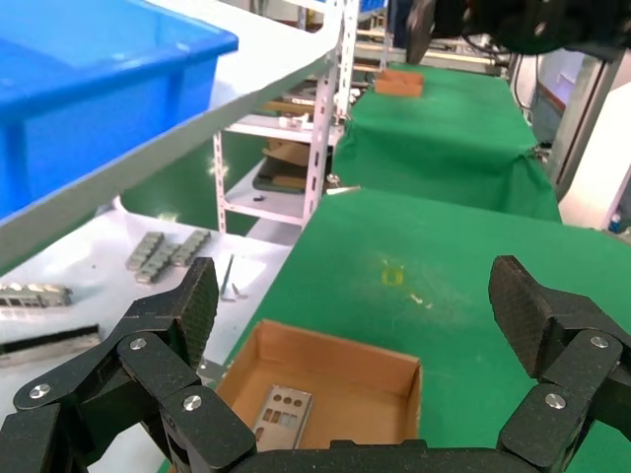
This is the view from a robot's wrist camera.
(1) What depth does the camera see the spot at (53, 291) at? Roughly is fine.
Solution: Roughly 0.68 m.
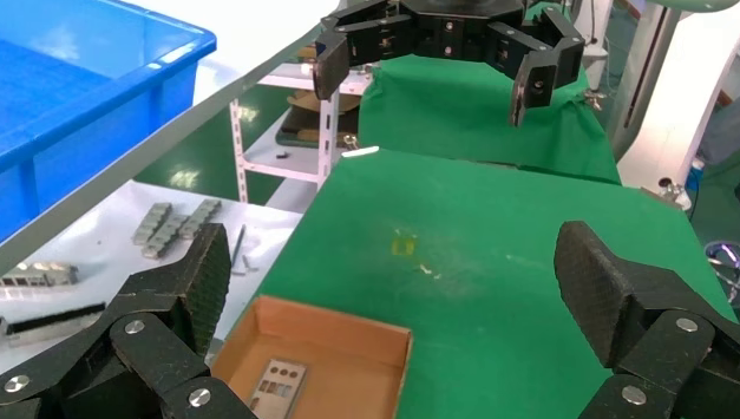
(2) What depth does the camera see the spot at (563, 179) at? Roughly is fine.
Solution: Roughly 0.95 m.
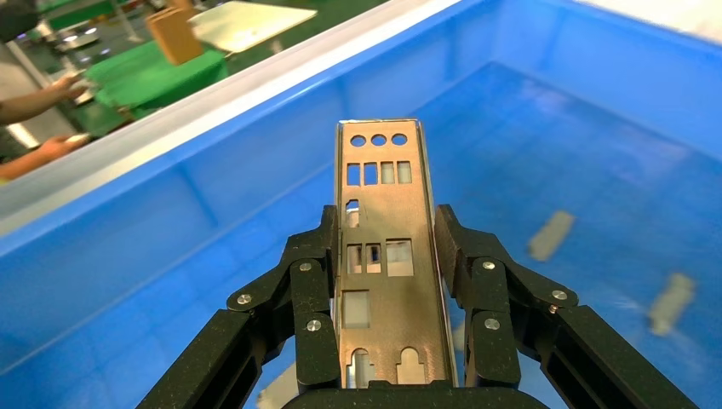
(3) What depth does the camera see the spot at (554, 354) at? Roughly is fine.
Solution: Roughly 0.10 m.
